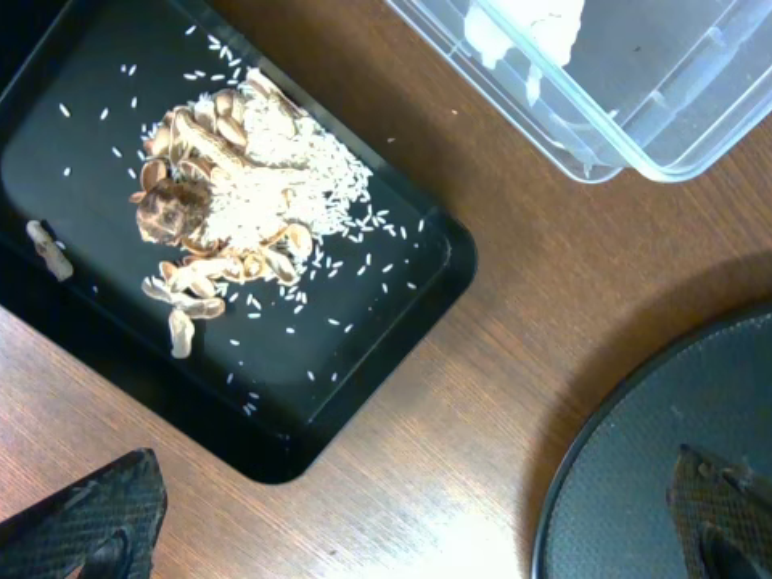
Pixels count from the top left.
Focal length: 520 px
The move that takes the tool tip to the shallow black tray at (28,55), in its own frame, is 0.214 m to the left, 0.063 m up and 0.237 m forward.
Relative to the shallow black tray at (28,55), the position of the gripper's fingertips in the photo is lower.
